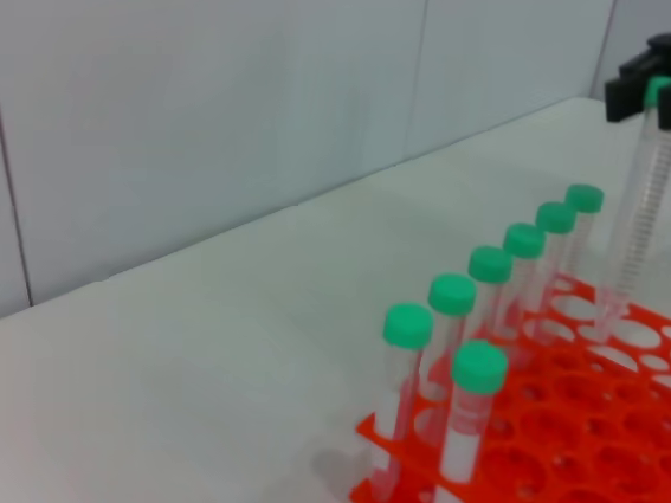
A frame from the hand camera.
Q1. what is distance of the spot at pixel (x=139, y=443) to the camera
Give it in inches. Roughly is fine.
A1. ~15 in

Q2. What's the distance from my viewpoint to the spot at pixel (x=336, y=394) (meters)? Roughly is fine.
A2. ~0.44 m

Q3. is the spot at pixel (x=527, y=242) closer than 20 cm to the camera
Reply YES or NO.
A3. NO

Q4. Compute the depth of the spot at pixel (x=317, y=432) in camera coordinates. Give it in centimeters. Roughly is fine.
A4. ~41 cm

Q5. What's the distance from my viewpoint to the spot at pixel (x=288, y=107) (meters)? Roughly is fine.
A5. ~0.59 m

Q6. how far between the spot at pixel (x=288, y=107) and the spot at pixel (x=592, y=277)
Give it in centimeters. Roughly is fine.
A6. ~28 cm

